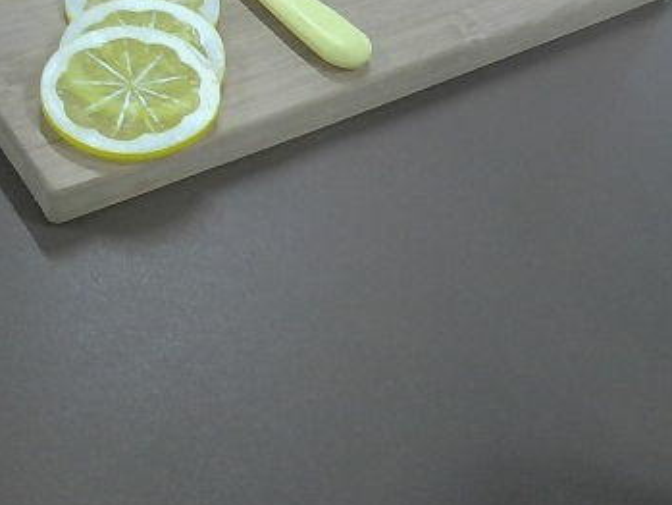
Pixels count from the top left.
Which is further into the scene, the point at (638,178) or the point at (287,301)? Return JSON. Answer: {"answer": "point at (638,178)"}
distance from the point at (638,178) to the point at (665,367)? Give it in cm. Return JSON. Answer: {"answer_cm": 8.7}
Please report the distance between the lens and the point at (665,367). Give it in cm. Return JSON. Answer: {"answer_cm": 29.6}
